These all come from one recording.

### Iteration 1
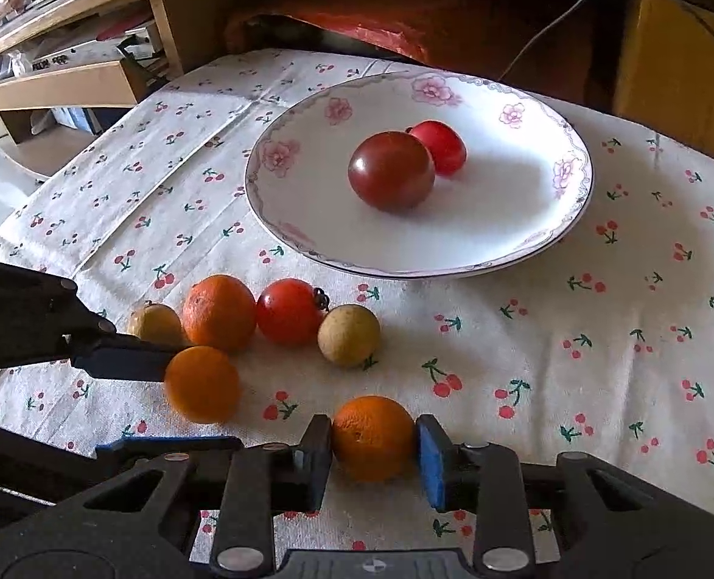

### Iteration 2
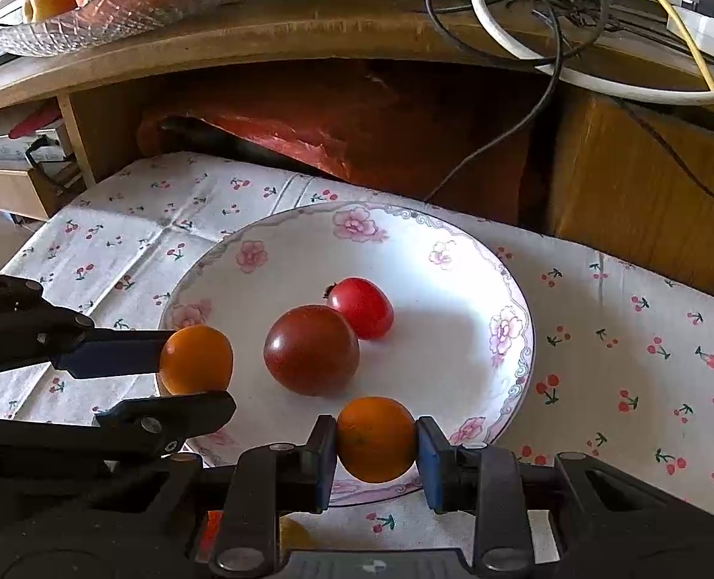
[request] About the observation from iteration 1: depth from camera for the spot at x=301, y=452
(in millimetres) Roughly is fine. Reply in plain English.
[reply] About 108 mm.
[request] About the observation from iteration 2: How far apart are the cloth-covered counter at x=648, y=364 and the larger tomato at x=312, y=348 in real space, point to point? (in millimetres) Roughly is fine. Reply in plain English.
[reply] Looks like 181 mm.
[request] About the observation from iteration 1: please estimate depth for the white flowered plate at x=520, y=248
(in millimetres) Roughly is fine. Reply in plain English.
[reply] About 184 mm from the camera.
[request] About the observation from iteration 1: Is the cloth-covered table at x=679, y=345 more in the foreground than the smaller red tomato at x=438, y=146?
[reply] Yes
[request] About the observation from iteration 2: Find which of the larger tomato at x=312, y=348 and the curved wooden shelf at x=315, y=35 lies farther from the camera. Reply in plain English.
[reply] The curved wooden shelf is deeper.
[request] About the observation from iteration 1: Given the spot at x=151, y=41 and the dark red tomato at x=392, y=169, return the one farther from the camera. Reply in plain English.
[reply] The spot at x=151, y=41, by depth.
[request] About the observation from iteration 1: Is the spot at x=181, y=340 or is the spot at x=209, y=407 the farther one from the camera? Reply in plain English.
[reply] The spot at x=181, y=340 is deeper.
